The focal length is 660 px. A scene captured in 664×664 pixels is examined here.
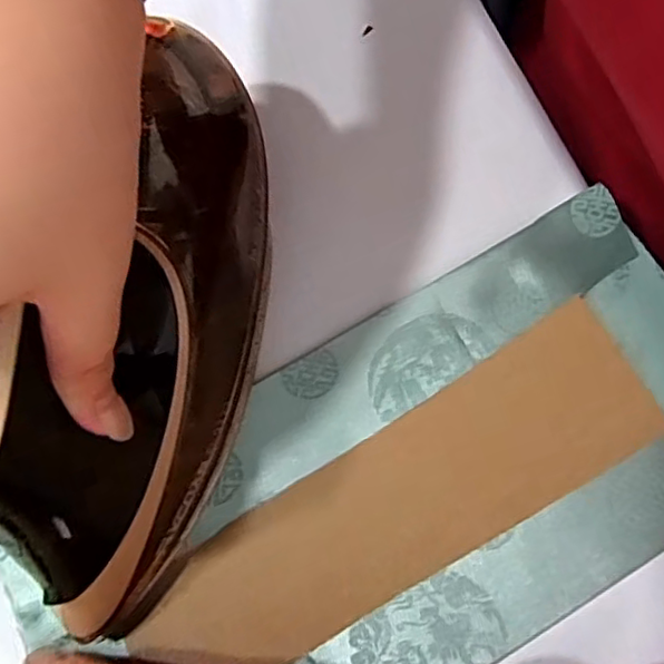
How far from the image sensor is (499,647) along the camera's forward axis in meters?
0.28

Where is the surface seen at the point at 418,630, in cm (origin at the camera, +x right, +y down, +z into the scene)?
(3.7, 12.4, 28.4)

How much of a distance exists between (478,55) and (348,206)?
11.7cm

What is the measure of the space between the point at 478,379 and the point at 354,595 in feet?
0.35

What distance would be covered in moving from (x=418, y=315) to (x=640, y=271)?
0.11 meters

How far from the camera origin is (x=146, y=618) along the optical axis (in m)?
0.30

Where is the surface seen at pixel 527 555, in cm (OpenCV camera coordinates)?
(8.5, 9.6, 28.4)

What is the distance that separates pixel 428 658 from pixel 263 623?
0.233ft

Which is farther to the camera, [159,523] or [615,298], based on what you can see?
[615,298]

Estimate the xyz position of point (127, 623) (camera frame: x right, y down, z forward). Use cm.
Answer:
(-8.5, 12.3, 29.9)

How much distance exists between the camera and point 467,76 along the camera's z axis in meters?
0.35

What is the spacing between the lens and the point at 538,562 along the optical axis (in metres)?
0.28

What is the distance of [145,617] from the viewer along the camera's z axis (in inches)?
11.78

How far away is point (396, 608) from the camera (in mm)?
287

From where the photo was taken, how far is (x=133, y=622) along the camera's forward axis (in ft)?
0.98

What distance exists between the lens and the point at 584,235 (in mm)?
314

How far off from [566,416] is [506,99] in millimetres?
170

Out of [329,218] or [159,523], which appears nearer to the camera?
[159,523]

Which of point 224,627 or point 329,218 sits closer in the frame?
point 224,627

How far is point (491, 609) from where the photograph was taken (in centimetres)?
28.3

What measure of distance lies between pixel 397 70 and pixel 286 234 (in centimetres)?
11.0
